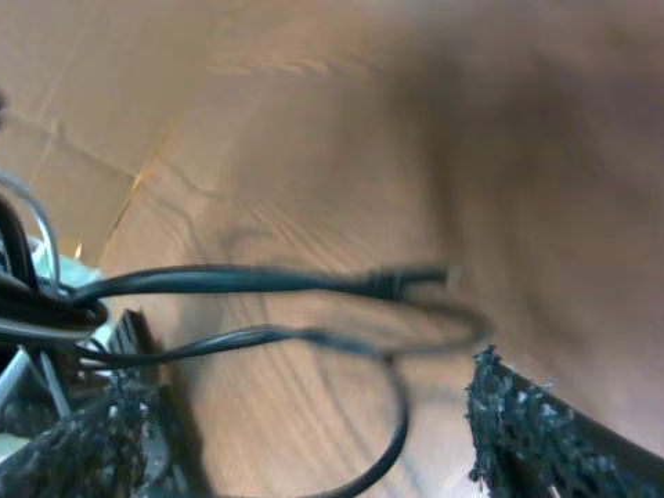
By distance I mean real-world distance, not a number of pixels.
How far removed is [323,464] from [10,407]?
0.257 m

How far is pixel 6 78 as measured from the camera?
72.4 cm

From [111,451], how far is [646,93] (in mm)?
277

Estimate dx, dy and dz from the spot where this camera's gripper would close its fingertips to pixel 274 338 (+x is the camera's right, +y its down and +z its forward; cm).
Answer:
(-4.0, 4.0, 28.0)

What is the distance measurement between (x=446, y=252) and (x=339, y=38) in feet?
1.077

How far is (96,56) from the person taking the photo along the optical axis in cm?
78.2

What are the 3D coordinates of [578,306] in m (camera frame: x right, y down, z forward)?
(0.115, 0.027, 0.220)

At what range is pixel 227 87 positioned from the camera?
0.725 metres

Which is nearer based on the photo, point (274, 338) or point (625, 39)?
point (625, 39)

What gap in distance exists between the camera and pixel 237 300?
1.452 ft

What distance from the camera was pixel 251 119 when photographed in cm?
59.7

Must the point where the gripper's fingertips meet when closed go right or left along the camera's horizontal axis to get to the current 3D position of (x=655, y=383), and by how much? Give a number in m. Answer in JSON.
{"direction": "right", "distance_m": 0.136}

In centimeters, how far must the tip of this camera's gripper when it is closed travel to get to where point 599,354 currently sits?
16.8

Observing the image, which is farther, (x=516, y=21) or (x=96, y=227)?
(x=96, y=227)

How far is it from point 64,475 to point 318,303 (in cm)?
28.8

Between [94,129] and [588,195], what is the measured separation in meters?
0.851

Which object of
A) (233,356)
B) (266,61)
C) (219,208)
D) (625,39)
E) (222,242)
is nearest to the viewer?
(625,39)

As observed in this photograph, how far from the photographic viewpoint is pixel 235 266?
47.1 cm

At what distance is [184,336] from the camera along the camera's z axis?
1.615ft

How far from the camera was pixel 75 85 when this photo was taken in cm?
78.1

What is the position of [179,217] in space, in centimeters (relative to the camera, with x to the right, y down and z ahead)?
(-22.9, -4.7, 65.3)

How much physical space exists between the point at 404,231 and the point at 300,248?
0.113m

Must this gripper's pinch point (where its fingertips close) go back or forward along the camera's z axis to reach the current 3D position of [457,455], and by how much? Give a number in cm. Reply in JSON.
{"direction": "forward", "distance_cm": 13.7}

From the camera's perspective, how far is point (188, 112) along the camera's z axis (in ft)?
2.739

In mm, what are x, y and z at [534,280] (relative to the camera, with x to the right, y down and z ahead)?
(103, 16, 240)

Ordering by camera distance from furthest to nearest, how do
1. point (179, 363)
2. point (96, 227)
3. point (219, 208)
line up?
point (96, 227) > point (219, 208) > point (179, 363)

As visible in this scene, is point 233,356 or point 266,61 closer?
point 233,356
